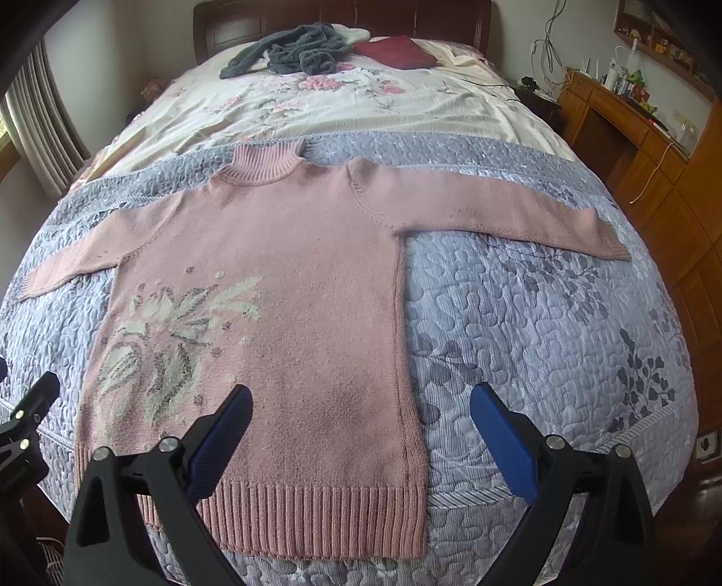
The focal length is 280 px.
How far is the quilt seen at (542, 325) from where the picture was taken in cm?
27.3

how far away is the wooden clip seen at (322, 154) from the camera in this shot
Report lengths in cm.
Not in frame

